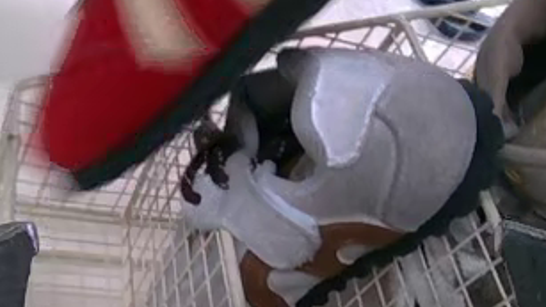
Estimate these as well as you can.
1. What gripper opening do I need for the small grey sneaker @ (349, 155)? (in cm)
8.0 centimeters
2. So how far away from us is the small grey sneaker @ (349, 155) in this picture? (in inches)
7.3 inches
